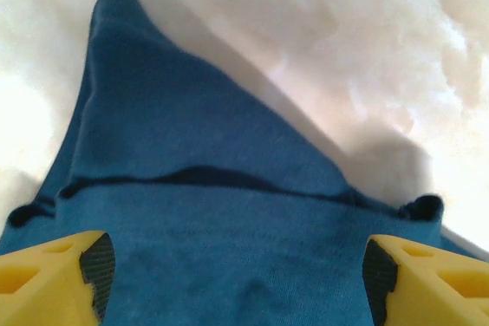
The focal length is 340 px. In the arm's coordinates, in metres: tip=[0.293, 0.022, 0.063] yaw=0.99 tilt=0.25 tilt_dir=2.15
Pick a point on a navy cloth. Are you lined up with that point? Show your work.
Navy cloth: at (237, 229)
Where the gripper would land: (228, 194)
Offset right in the image ~ 0.003 m
Offset up in the image ~ -0.014 m
Image right, in the arm's axes = (cos(yaw), sin(yaw)) = (cos(0.99), sin(0.99)) = (0.549, 0.836)
Image up, in the arm's axes = (-sin(yaw), cos(yaw)) = (-0.836, 0.549)
Move = offset right * image right + offset up * image up = 0.003 * (0.549, 0.836) + (-0.014) * (-0.836, 0.549) = (0.013, -0.005) m
Goal = tip + move = (0.293, 0.022) + (0.013, -0.005) = (0.306, 0.017) m
Length of the move = sqrt(0.013**2 + (-0.005)**2) = 0.014 m
Lined up (within 0.02 m)? 0.014 < 0.02, so yes
